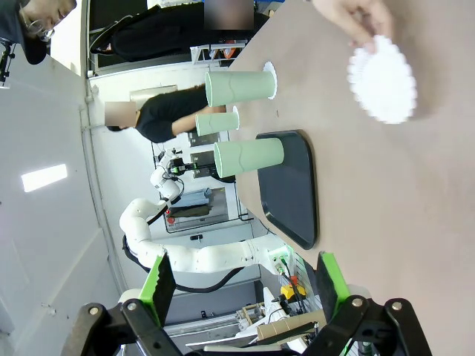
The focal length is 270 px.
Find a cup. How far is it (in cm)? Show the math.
Pixel: (236, 157)
Endpoints: (246, 141), (251, 169)
Span in the image = √((251 − 246)² + (169 − 141)²) = 28 px
True span ≈ 6.8 cm
Depth = focal length × true span / span in the image = 270 × 6.8 / 28 = 65.6 cm
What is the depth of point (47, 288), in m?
2.014
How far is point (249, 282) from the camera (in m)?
4.986
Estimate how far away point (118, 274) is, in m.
4.127
